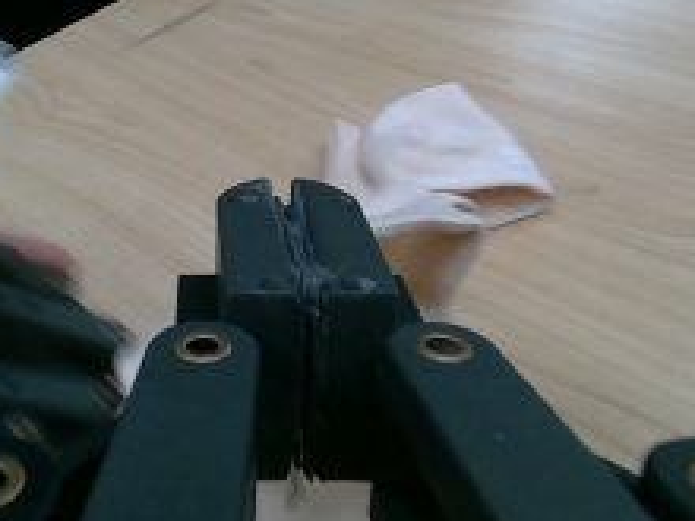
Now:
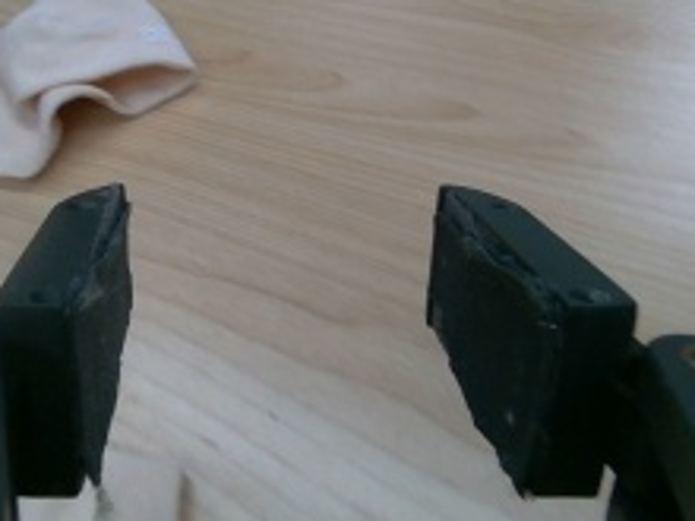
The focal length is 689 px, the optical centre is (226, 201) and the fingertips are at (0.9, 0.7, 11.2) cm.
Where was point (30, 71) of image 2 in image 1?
[404, 173]
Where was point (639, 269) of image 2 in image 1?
out of view
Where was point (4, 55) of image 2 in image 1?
[375, 154]
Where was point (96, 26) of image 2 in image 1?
[459, 142]
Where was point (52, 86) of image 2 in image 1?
[427, 191]
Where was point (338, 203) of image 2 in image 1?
out of view
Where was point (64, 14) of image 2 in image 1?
[425, 125]
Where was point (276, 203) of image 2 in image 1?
[651, 339]
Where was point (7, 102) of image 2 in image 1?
[377, 197]
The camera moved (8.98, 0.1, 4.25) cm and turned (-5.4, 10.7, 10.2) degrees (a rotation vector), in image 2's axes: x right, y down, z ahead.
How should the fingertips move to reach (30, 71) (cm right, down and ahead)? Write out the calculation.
In image 1: (404, 173)
Lens distortion: small
Without the rotation = (404, 173) rotated by (5.4, -10.7, -10.2) degrees = (260, 90)
Shift in x = 260 - 30 = 230 px
Pixels from centre = 260 - 226 = 34 px
Depth = (focal length * move right - pixels from centre * move ahead) / shift = (689 * 8.98 - 34 * 4.25) / 230 = (6187.22 - 144.5) / 230 = 6042.72 / 230 = 26.3 cm
Right of the camera = (x - centre x) * depth / focal length = (30 - 226) * 26.3 / 689 = -7.5 cm
Down from the camera = (y - centre y) * depth / focal length = (71 - 201) * 26.3 / 689 = -5.0 cm
From the fingertips = (right, down, depth) - fingertips = (-7.5, -5.0, 26.3) - (0.9, 0.7, 11.2) = (-8.4, -5.7, 15.1) cm
Between the fingers? no
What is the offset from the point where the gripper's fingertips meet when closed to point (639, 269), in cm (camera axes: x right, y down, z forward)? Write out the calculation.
In image 1: out of view, so can't triangulate
Estimated depth: about 18.7 cm
Right of the camera = (x - centre x) * depth / focal length = (639 - 226) * 18.7 / 689 = 11.2 cm
Down from the camera = (y - centre y) * depth / focal length = (269 - 201) * 18.7 / 689 = 1.8 cm
From the fingertips = (right, down, depth) - fingertips = (11.2, 1.8, 18.7) - (0.9, 0.7, 11.2) = (10.3, 1.1, 7.5) cm
Between the fingers? no
